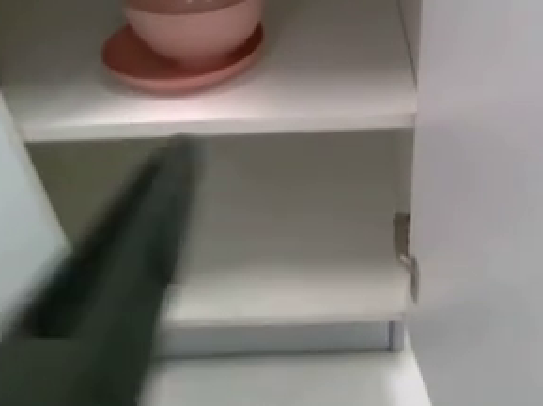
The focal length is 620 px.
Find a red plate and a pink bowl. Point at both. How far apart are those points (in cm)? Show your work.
Red plate: pixel (143, 68), depth ~ 59.3 cm
Pink bowl: pixel (194, 34), depth ~ 57.1 cm
Offset across the image ~ 6.2 cm
Depth offset = 59.3 - 57.1 = 2.2 cm
Distance = sqrt(offset across the image**2 + depth offset**2) = sqrt(6.2**2 + 2.2**2) = 6.6 cm
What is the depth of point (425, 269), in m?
0.618
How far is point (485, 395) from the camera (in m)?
0.495
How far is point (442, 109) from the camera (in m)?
0.492
